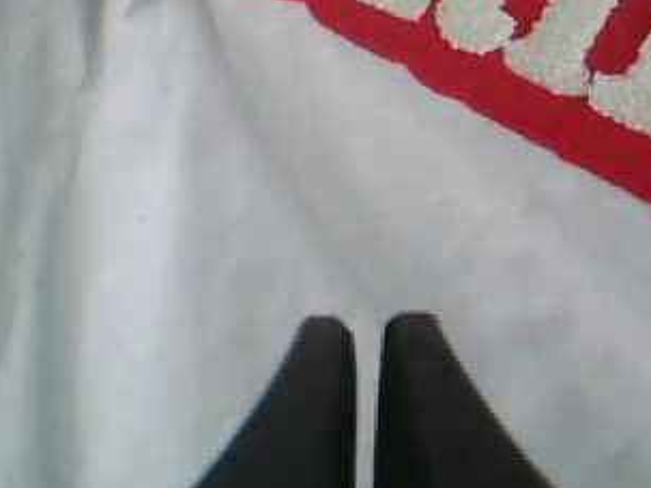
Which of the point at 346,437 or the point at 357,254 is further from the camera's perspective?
the point at 357,254

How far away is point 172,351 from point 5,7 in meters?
0.129

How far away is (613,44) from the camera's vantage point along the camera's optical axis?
24.2 centimetres

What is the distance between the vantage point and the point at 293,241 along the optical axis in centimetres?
27.8

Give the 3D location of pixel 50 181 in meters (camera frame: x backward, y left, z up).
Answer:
(-0.311, 0.079, 0.018)

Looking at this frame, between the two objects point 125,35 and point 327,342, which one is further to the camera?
point 125,35

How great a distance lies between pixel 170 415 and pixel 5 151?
0.100 m

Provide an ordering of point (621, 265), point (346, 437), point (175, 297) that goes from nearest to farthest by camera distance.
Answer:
point (346, 437), point (621, 265), point (175, 297)

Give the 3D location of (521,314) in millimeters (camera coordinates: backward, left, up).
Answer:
(-241, -44, -16)

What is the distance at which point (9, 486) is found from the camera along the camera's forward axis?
1.009 ft

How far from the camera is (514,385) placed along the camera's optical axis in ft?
0.782

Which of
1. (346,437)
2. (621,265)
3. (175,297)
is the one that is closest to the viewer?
(346,437)

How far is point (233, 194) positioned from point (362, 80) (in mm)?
48

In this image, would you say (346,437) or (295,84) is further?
(295,84)

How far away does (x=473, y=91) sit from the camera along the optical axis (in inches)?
10.14

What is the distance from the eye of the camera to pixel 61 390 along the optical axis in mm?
301

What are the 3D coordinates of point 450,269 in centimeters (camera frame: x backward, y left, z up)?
(-25.2, -2.9, -0.6)

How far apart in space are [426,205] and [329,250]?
0.029m

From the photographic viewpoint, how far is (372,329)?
0.112m

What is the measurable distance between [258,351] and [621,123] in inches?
4.27

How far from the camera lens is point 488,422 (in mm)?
95

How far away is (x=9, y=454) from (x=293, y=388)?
9.06 inches

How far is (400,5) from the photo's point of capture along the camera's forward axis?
0.888ft
